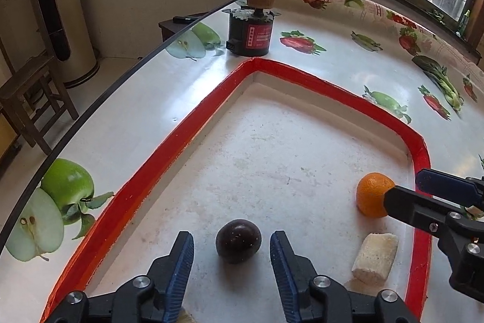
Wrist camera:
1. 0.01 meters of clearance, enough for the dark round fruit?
no
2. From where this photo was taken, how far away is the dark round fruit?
0.124 meters
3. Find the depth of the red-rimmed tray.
0.180 meters
